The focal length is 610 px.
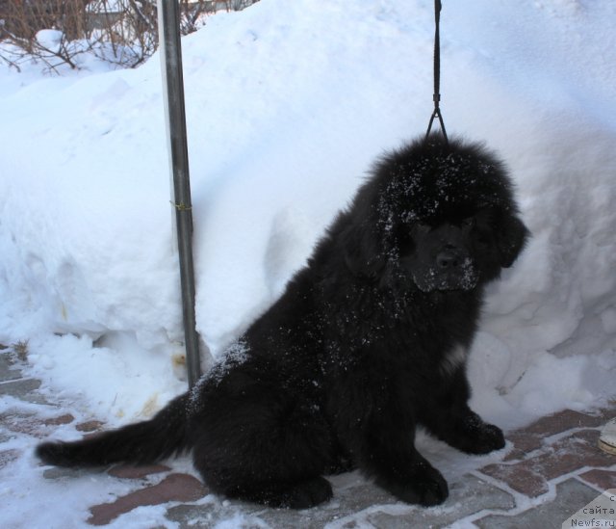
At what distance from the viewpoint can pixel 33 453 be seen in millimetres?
2742

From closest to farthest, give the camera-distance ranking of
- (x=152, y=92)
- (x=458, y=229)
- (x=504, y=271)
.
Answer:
(x=458, y=229) < (x=504, y=271) < (x=152, y=92)

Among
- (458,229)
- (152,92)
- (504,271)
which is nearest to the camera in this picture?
(458,229)

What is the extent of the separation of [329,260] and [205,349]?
3.75 ft

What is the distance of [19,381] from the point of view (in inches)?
145

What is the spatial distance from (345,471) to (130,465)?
37.6 inches

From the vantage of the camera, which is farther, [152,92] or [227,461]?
[152,92]

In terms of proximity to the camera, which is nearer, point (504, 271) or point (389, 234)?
point (389, 234)

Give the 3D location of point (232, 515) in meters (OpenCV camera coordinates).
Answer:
(-0.29, 0.97, 2.35)

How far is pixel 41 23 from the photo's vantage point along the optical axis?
753 centimetres

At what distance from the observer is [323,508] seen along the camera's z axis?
238 cm

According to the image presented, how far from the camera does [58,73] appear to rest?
697 cm

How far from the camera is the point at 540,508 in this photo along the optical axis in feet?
7.46

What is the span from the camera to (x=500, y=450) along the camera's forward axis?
2715 mm

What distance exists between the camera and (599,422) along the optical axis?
2.93 metres

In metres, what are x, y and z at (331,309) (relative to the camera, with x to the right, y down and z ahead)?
(0.10, 0.18, 2.45)

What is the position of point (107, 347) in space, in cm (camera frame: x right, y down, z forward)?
(-127, 52, 384)

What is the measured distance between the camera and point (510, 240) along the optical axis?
2.39 m

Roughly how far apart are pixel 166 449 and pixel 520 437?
162 centimetres

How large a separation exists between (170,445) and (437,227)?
1.46 metres

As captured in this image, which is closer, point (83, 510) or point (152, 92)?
point (83, 510)

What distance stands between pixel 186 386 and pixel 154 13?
5.15 meters

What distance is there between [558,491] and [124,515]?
1696 millimetres
